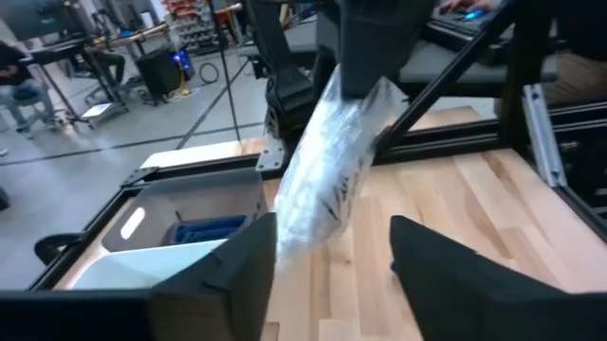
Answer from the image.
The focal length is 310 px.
point-to-point distance the surface at (151, 176)–the surface at (421, 215) = 54 cm
more remote of the surface at (522, 263) and the surface at (421, 215) = The surface at (421, 215)
the surface at (123, 161) camera depth = 282 cm
Euclidean the surface at (424, 23)–the surface at (123, 161) = 320 cm
which farther the surface at (424, 23) vs the surface at (151, 176) = The surface at (151, 176)
the surface at (62, 84) depth from viewpoint = 402 cm
the surface at (90, 85) to the surface at (62, 84) straight line = 32 cm
camera-to-surface at (90, 85) distance = 425 cm
